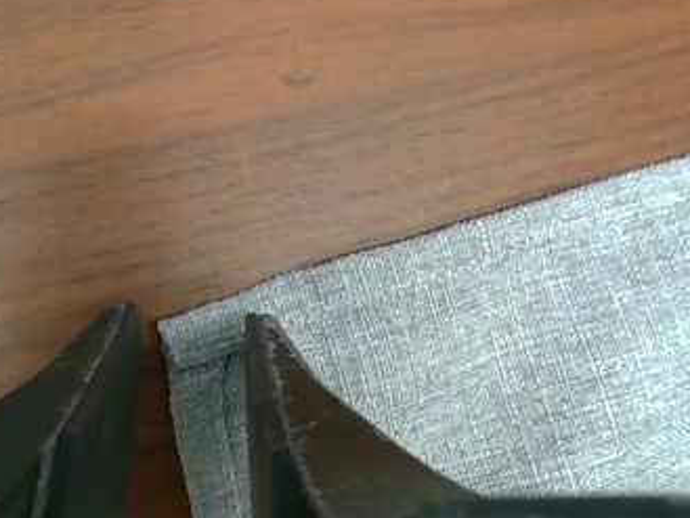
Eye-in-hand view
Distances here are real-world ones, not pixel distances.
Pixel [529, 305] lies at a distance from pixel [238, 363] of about 6.0cm.
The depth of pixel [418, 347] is 16.4cm.
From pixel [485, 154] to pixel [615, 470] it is 6.9cm.
